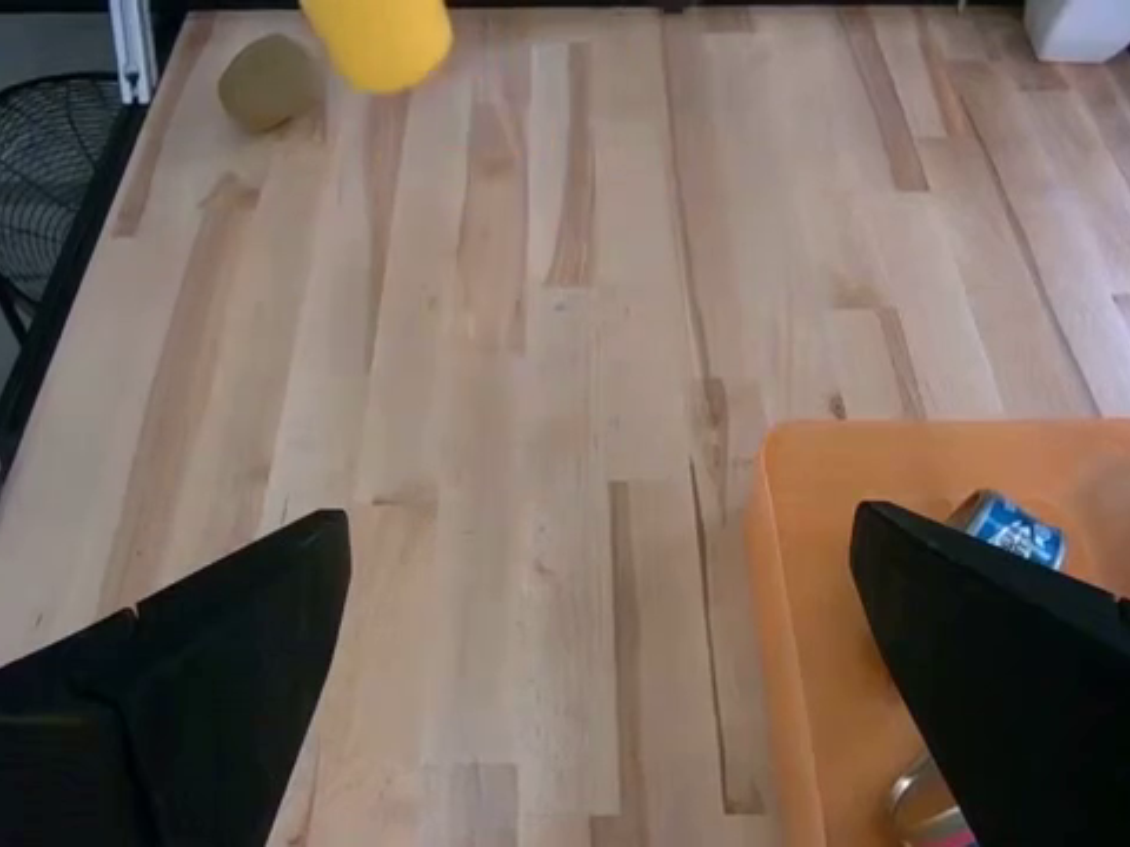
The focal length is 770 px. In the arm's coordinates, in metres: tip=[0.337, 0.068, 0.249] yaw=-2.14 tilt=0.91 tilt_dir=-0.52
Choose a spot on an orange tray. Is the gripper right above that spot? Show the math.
Orange tray: pixel (1093, 471)
Spot straight below the gripper: (609, 770)
Offset right in the picture: about 0.238 m
Offset up in the picture: about 0.127 m
Picture right, in the arm's axes = (cos(yaw), sin(yaw)) = (cos(-2.14), sin(-2.14)) = (-0.539, -0.842)
Picture up, in the arm's axes = (-sin(yaw), cos(yaw)) = (0.842, -0.539)
Move = offset right * picture right + offset up * picture up = 0.238 * (-0.539, -0.842) + 0.127 * (0.842, -0.539) = (-0.021, -0.269) m
New position = tip + move = (0.337, 0.068) + (-0.021, -0.269) = (0.316, -0.201) m
Length of the move = sqrt((-0.021)^2 + (-0.269)^2) = 0.270 m
Lined up (within 0.02 m)? 0.270 >= 0.02, so no
